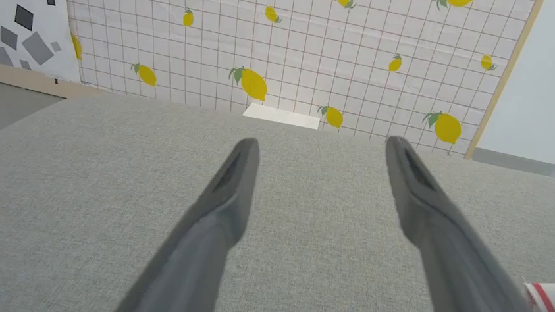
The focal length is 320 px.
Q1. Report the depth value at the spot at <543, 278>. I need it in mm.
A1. The spot at <543, 278> sits about 259 millimetres away.

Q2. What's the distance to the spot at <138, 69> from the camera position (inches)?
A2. Looks like 40.7 inches.

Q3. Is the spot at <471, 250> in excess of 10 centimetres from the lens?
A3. no

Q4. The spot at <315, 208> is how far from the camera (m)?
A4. The spot at <315, 208> sits about 0.305 metres away.

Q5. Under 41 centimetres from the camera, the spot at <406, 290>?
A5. yes

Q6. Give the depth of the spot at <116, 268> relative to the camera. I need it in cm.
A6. That's 24.0 centimetres.

